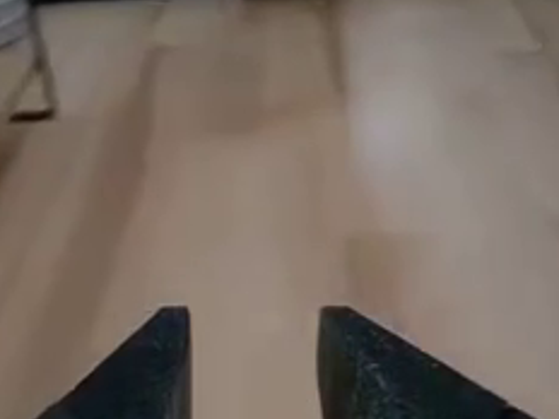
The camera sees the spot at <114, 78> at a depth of 547 millimetres.
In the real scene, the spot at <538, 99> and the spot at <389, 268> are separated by 192 millimetres, point to point.
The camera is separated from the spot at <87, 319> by 334 millimetres.
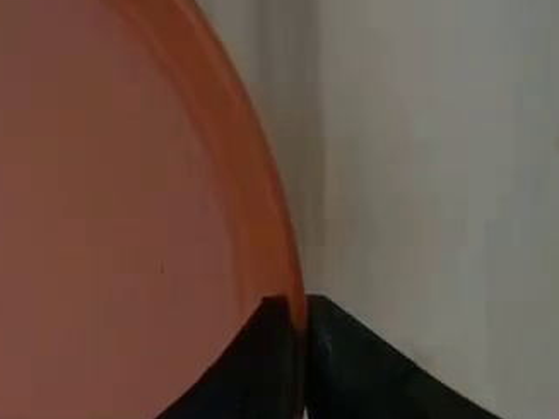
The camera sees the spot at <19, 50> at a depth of 124 millimetres.
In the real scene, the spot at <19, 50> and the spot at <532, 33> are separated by 198 millimetres, point to point.
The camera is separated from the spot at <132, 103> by 122 millimetres.
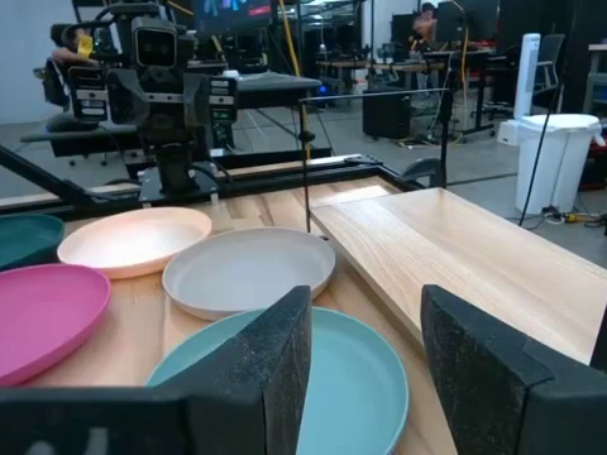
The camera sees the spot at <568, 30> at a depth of 3978 millimetres.
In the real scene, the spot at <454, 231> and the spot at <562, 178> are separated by 2457 millimetres, point to point.
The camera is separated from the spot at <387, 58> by 4581 millimetres.
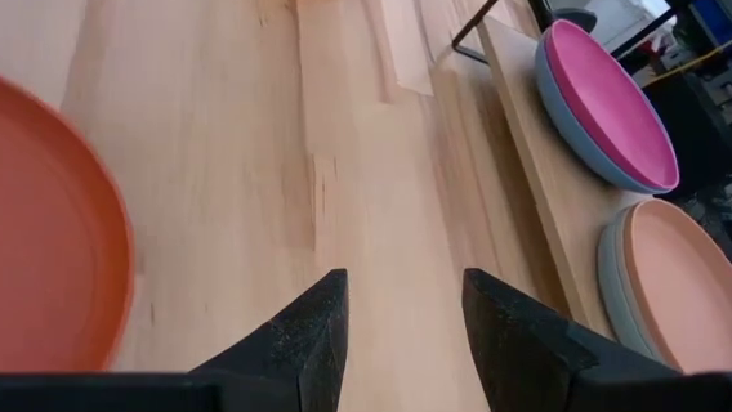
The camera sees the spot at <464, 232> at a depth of 327 millimetres.
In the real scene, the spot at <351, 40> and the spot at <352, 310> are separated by 236 millimetres, point to point.
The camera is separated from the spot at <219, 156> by 249 millimetres.
